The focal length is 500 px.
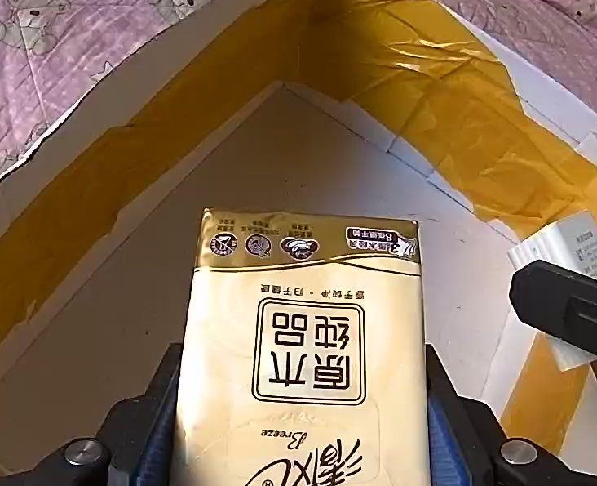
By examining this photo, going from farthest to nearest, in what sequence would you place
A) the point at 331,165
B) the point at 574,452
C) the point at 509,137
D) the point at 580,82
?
the point at 580,82 > the point at 331,165 > the point at 509,137 > the point at 574,452

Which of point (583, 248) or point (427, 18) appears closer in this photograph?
point (583, 248)

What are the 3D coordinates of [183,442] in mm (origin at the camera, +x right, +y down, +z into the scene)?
(-23, 39, 91)

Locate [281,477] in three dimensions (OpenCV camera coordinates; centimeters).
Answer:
(-0.3, 4.5, 8.9)

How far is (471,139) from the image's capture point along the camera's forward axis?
30.6cm

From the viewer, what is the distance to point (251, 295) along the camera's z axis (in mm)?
107

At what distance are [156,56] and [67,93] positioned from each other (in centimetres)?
14.9

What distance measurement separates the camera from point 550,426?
188mm

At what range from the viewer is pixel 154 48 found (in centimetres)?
17.8

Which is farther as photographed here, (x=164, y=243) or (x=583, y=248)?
(x=164, y=243)

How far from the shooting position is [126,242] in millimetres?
260

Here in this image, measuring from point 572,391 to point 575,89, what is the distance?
0.44 metres

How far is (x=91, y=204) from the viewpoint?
0.21m

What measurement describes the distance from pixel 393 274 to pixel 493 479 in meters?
0.05

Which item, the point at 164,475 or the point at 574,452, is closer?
the point at 164,475

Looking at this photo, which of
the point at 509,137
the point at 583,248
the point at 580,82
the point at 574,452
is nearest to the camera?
the point at 583,248

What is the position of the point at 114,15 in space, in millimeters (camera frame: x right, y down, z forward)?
(-138, -170, 330)

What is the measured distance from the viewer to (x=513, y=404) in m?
0.24

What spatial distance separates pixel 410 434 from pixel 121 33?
1.106 ft

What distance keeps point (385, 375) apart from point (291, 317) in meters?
0.02

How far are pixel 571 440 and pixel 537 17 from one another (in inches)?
22.20

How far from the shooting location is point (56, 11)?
0.31 metres

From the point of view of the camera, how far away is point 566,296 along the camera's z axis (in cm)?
12.2
